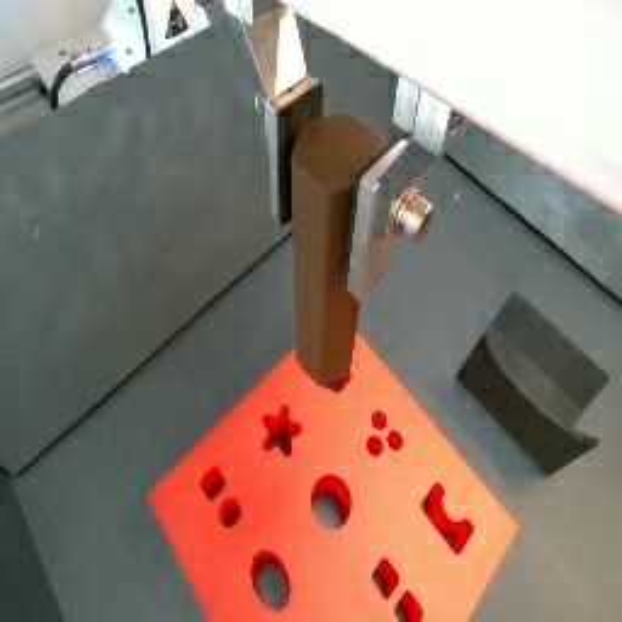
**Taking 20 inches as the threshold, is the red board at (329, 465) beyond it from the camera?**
No

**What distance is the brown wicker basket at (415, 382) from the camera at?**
This image doesn't seem to have a brown wicker basket in it.

